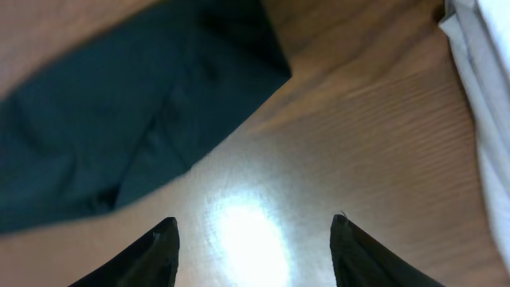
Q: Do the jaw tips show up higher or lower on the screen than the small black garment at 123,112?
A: Lower.
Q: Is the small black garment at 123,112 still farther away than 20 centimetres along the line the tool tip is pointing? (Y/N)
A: N.
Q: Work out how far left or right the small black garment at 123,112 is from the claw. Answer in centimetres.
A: left by 9.5
